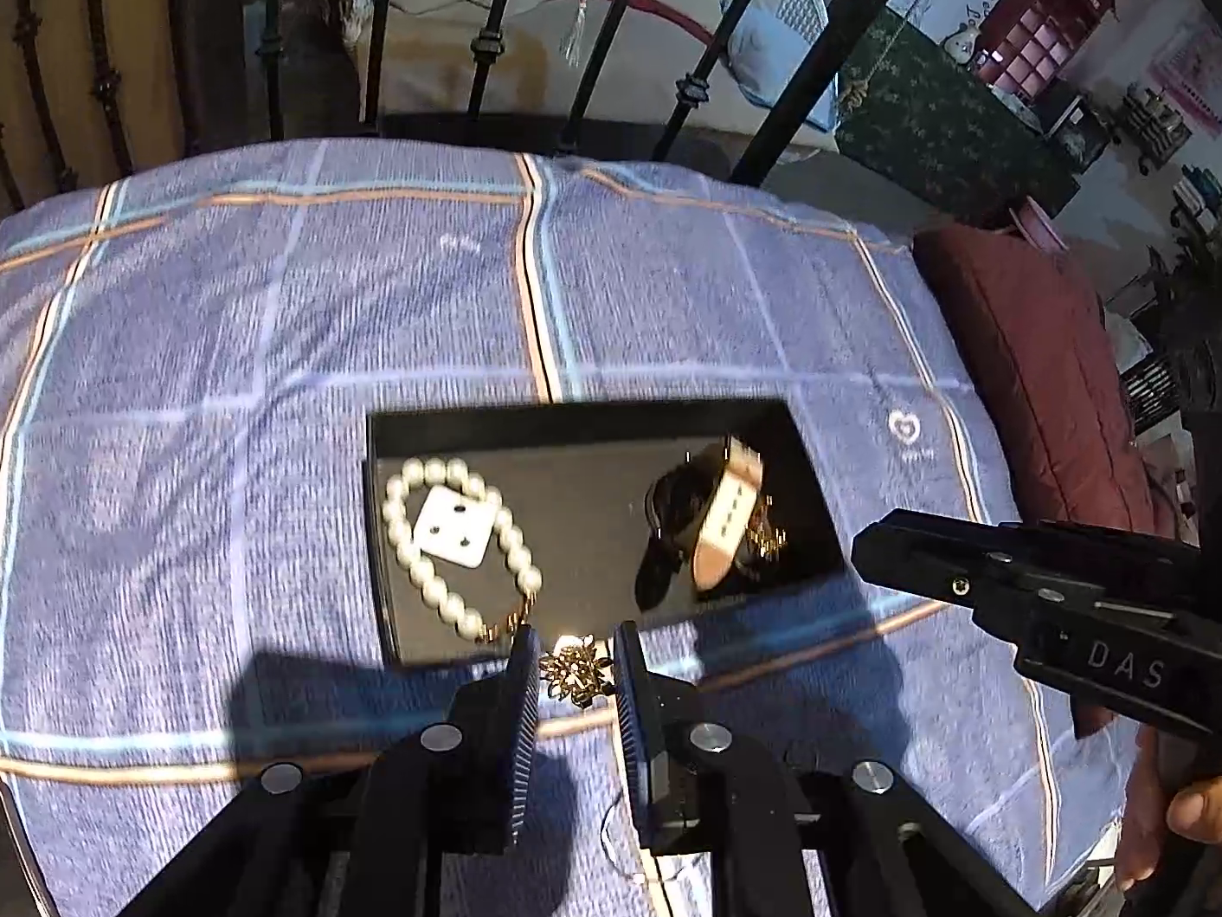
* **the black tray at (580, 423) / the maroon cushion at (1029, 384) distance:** 40.4 centimeters
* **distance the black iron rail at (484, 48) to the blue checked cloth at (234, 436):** 44.8 centimeters
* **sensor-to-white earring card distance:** 21.2 centimeters
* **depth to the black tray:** 22.9 centimeters
